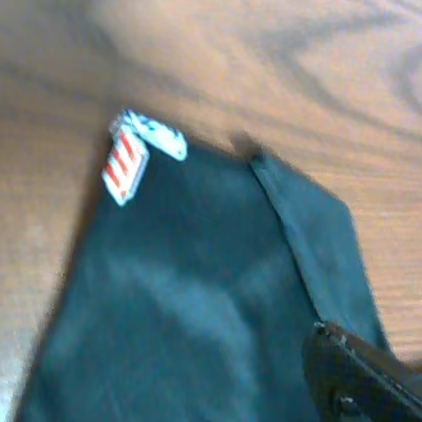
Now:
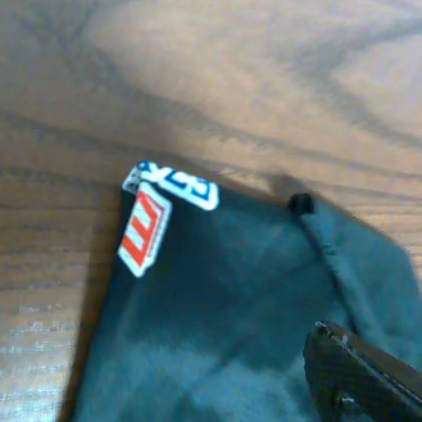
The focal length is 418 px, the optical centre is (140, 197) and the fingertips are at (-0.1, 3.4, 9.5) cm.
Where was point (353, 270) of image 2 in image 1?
[297, 219]
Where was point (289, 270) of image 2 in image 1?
[244, 214]
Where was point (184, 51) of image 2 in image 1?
[166, 30]
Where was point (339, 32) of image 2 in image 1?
[302, 22]
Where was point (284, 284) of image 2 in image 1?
[240, 225]
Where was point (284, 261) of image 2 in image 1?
[241, 207]
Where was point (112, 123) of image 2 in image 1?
[103, 82]
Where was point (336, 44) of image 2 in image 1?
[300, 31]
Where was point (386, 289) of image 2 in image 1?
[325, 237]
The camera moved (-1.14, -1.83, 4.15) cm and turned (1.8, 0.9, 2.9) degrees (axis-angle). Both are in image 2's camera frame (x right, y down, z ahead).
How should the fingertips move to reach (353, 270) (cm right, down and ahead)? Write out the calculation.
Match in image 1: (297, 219)
Lens distortion: small
With the camera's turn undone = (297, 219) rotated by (-1.8, -0.9, -2.9) degrees = (291, 224)
Shift in x = 291 − 353 = -62 px
Pixels from centre = 291 − 140 = 151 px
Depth = (focal length × move right − pixels from centre × move ahead) ÷ shift = (418 × (-1.14) − 151 × 4.15) ÷ (-62) = (-476.52 − 626.65) ÷ (-62) = -1103.17 ÷ (-62) = 17.8 cm
Right of the camera = (x − centre x) × depth ÷ focal length = (353 − 140) × 17.8 ÷ 418 = 9.1 cm
Down from the camera = (y − centre y) × depth ÷ focal length = (270 − 197) × 17.8 ÷ 418 = 3.1 cm
From the fingertips = (right, down, depth) − fingertips = (9.1, 3.1, 17.8) − (-0.1, 3.4, 9.5) = (9.2, -0.3, 8.3) cm
Would closing now pinch that exact spot? no
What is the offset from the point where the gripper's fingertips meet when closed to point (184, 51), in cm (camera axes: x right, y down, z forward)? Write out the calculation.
Match in image 1: (166, 30)
Lens distortion: small
With the camera's turn undone = (166, 30) rotated by (-1.8, -0.9, -2.9) degrees = (151, 44)
Shift in x = 151 − 184 = -33 px
Pixels from centre = 151 − 140 = 11 px
Depth = (focal length × move right − pixels from centre × move ahead) ÷ shift = (418 × (-1.14) − 11 × 4.15) ÷ (-33) = (-476.52 − 45.65) ÷ (-33) = -522.17 ÷ (-33) = 15.8 cm
Right of the camera = (x − centre x) × depth ÷ focal length = (184 − 140) × 15.8 ÷ 418 = 1.7 cm
Down from the camera = (y − centre y) × depth ÷ focal length = (51 − 197) × 15.8 ÷ 418 = -5.5 cm
From the fingertips = (right, down, depth) − fingertips = (1.7, -5.5, 15.8) − (-0.1, 3.4, 9.5) = (1.8, -8.9, 6.3) cm
Would closing now pinch that exact spot? no
